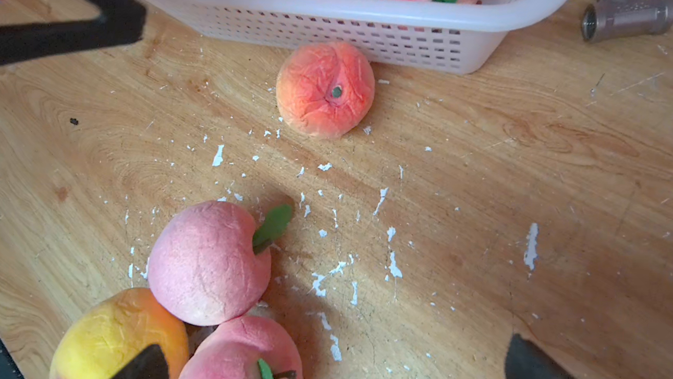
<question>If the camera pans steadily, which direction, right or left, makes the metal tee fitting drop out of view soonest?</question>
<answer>left</answer>
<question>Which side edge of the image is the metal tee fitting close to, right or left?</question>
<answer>right</answer>
